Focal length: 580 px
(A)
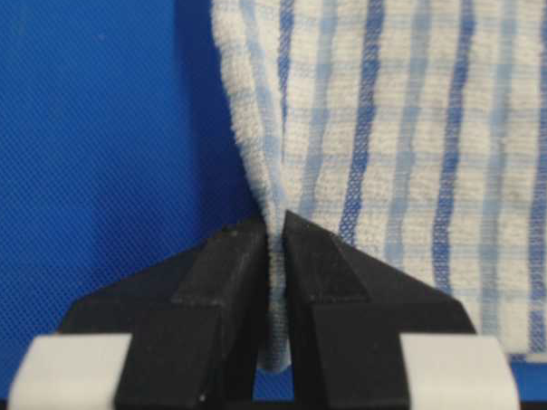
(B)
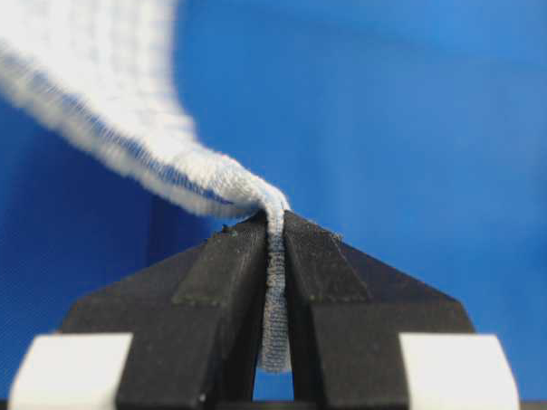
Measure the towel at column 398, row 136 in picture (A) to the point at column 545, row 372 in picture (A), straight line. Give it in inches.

3.4

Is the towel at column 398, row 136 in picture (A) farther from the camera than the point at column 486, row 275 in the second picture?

No.

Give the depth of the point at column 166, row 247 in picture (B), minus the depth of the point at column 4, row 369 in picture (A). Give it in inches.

4.7

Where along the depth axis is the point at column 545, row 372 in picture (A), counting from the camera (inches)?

7.1

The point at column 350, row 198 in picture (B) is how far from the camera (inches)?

12.7

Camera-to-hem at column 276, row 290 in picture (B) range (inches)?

5.3

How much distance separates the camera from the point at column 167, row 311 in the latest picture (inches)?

3.5

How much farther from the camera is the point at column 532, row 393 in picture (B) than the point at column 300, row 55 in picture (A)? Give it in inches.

6.0

